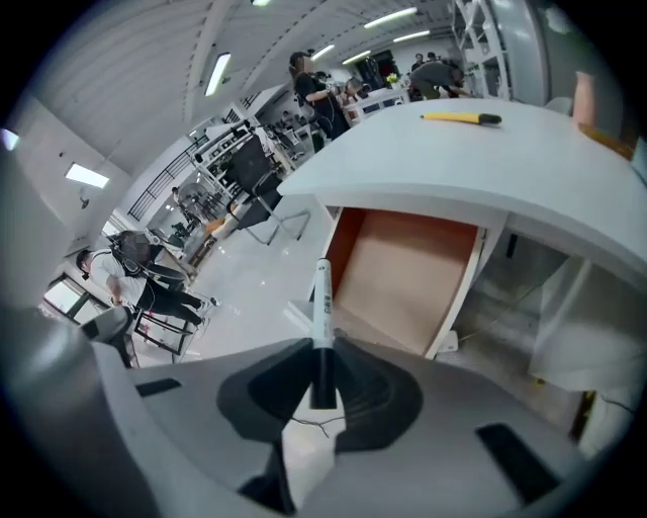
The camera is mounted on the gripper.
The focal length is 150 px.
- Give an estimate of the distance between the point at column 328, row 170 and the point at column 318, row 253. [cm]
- ~100.9 centimeters
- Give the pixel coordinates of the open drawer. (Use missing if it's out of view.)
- column 404, row 273
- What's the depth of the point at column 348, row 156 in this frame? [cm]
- ~22.0 centimeters
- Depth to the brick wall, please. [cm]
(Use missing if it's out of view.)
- missing
